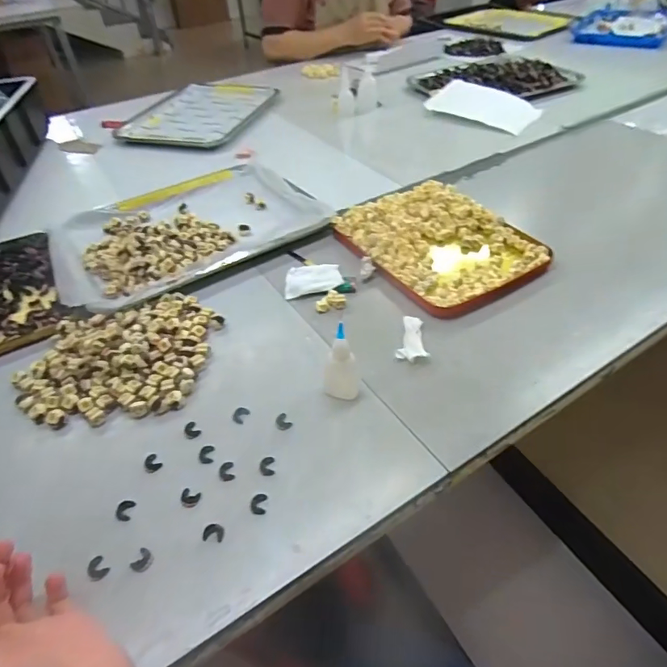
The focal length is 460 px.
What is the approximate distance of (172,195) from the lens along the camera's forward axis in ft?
2.518

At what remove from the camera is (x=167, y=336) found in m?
0.505

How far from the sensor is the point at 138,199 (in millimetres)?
750

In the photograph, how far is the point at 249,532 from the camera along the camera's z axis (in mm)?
366

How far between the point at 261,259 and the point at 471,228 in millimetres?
298

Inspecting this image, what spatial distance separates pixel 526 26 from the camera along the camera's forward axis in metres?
1.468

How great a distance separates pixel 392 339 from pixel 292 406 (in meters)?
0.134

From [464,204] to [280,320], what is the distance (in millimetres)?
327

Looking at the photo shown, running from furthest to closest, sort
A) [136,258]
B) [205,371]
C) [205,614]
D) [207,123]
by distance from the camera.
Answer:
[207,123] > [136,258] > [205,371] > [205,614]

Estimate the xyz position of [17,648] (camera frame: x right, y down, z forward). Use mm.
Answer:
(-184, 183, 270)

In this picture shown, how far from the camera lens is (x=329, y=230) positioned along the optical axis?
668 millimetres

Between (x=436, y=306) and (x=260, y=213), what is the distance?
345mm

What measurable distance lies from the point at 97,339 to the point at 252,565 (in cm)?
28.2

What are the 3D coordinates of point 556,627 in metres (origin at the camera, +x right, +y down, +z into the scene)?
(0.515, 0.679, 1.072)

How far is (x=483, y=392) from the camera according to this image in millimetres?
460

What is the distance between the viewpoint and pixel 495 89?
1010 millimetres

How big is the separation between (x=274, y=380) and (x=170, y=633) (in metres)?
0.230

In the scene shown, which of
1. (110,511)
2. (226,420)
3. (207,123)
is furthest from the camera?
(207,123)

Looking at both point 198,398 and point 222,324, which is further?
point 222,324

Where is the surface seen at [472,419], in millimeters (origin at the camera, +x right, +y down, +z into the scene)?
(131, 81, 437)

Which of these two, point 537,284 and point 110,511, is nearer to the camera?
point 110,511

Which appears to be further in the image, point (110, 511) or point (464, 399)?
point (464, 399)

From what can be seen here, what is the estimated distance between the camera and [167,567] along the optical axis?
1.133 ft
